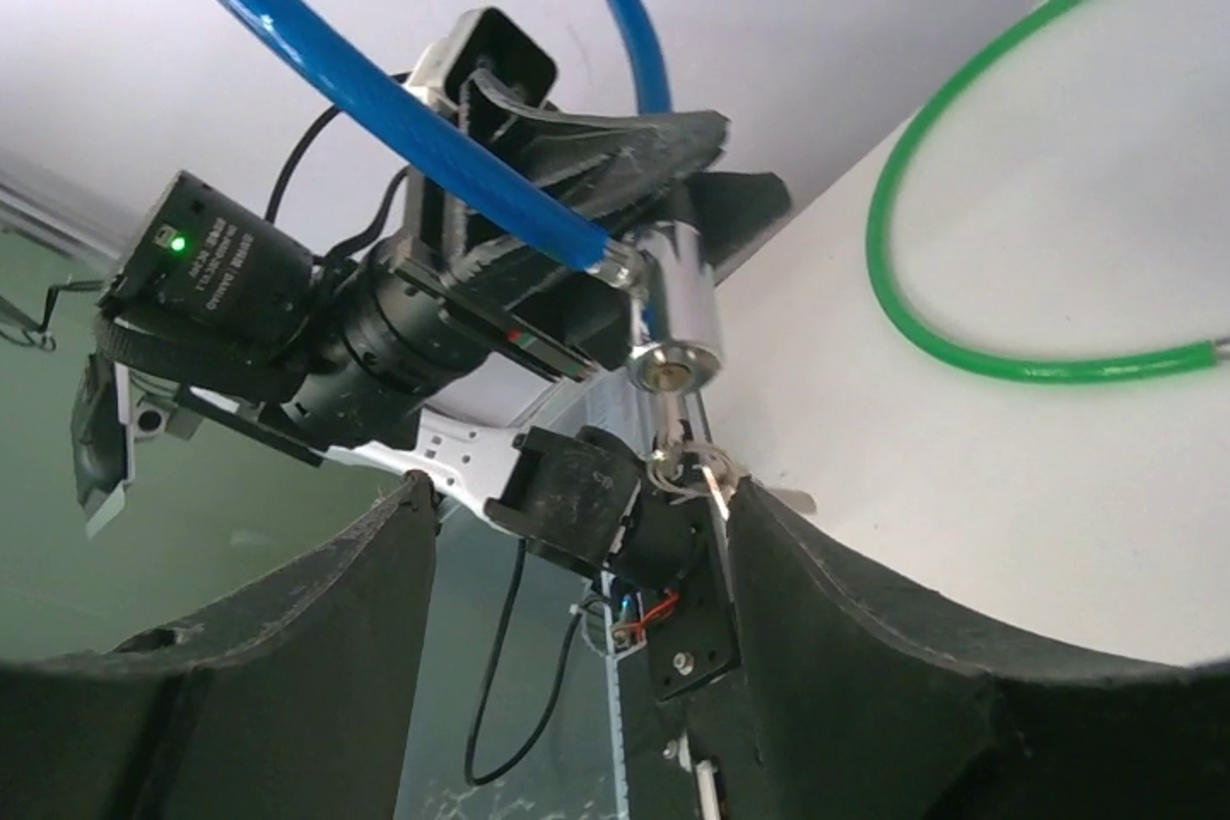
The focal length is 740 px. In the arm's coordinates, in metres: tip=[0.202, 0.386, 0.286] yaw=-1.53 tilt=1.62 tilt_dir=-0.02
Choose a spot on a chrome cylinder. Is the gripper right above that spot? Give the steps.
Chrome cylinder: at (673, 363)
Spot straight below the gripper: (1142, 776)
Error right in the image ≈ 0.013 m, after correcting for the viewing angle (in raw pixels, the point is left of the landing spot)
Error up in the image ≈ 0.040 m
Image right, in the arm's axes = (cos(yaw), sin(yaw)) = (cos(-1.53), sin(-1.53)) = (0.041, -0.999)
Image up, in the arm's axes = (-sin(yaw), cos(yaw)) = (0.999, 0.041)
Move = error right * image right + error up * image up = 0.013 * (0.041, -0.999) + 0.040 * (0.999, 0.041) = (0.040, -0.011) m
New position = tip + move = (0.202, 0.386) + (0.040, -0.011) = (0.242, 0.375) m
Distance to move = sqrt(0.040^2 + (-0.011)^2) = 0.041 m
Lined up (within 0.02 m)? 0.041 >= 0.02, so no
